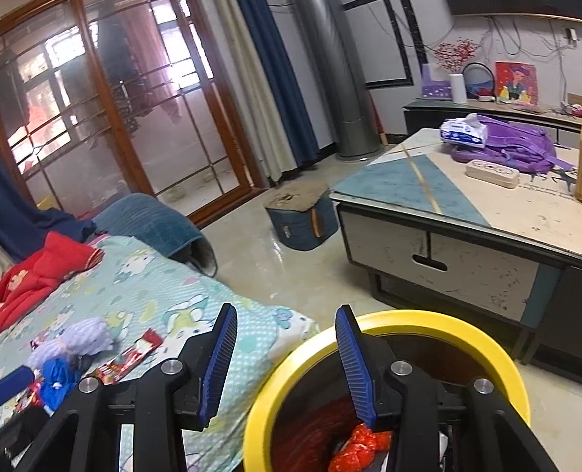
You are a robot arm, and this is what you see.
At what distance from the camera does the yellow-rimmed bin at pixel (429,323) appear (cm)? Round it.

28 cm

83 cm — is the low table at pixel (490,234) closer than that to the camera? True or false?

true

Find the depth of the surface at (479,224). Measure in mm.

511 mm

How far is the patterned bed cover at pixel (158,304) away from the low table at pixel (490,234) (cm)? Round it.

61 cm

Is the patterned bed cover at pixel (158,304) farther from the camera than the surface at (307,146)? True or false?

false

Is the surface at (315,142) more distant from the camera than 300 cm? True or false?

false

